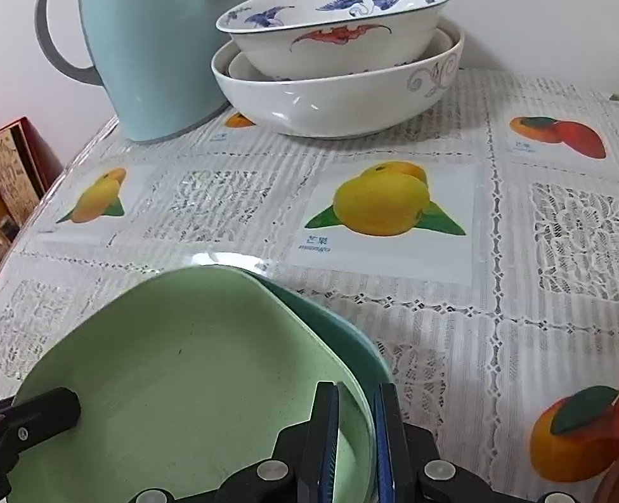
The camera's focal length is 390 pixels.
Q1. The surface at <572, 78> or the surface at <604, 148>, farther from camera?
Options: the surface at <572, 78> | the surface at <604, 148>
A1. the surface at <572, 78>

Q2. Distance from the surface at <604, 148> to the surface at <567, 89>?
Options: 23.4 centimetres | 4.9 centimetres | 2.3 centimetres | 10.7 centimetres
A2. 10.7 centimetres

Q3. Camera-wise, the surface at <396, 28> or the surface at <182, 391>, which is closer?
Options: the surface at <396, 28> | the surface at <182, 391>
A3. the surface at <182, 391>

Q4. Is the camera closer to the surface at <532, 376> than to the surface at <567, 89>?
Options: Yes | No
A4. Yes

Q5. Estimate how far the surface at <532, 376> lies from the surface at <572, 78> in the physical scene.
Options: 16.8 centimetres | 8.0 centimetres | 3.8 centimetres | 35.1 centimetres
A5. 35.1 centimetres

